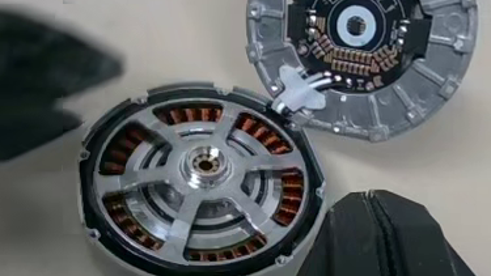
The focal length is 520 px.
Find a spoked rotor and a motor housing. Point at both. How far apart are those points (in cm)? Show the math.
Spoked rotor: pixel (204, 179), depth ~ 19.3 cm
Motor housing: pixel (131, 274), depth ~ 17.4 cm
Difference in the image plane ~ 3.7 cm
Depth difference = 19.3 - 17.4 = 1.9 cm
Distance = sqrt(difference in the image plane**2 + depth difference**2) = sqrt(3.7**2 + 1.9**2) = 4.2 cm
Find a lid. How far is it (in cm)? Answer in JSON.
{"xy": [356, 37], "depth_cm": 20.5}
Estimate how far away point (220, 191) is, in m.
0.192
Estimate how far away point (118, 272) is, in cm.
18.9
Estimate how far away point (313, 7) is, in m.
0.208
